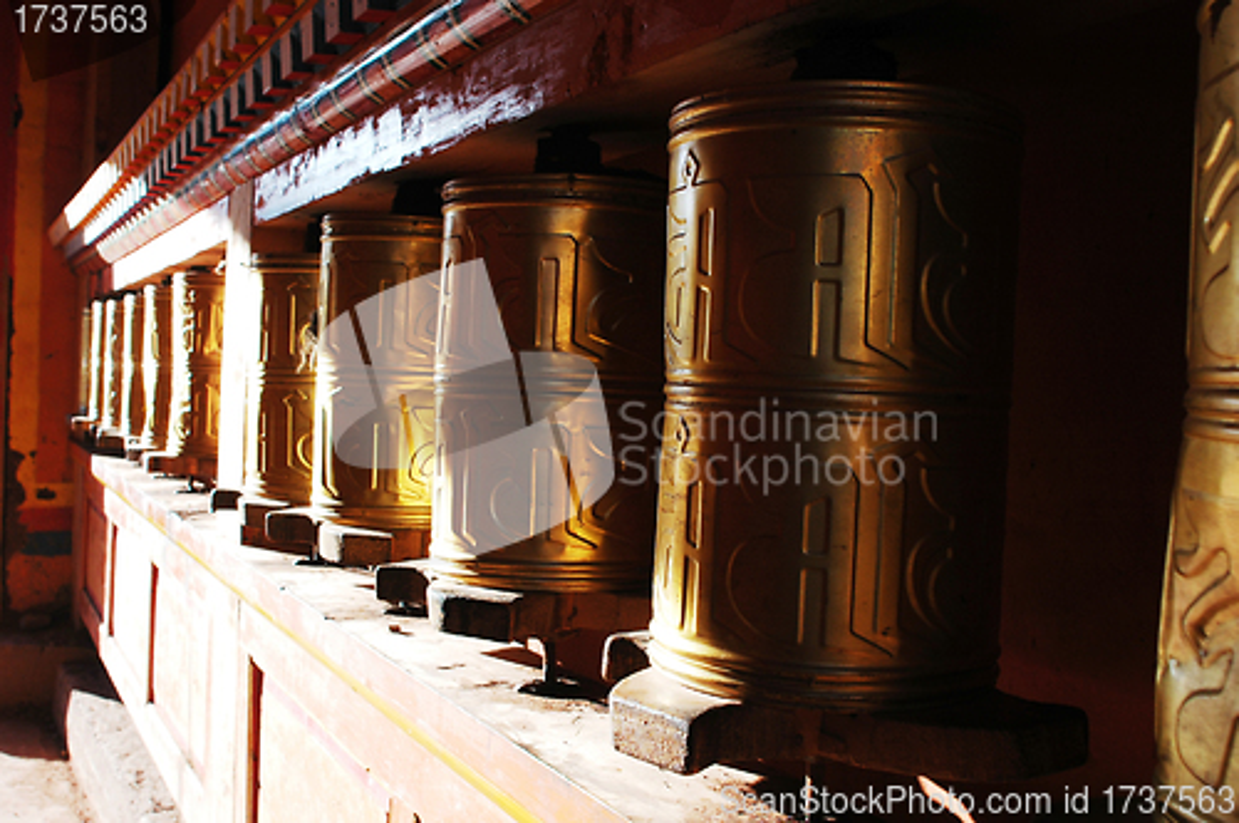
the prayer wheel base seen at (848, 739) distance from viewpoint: 1.62 meters.
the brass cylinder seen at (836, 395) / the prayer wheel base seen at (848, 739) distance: 0.33 meters.
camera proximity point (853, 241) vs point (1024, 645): Point (853, 241).
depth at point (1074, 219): 1.83 meters.
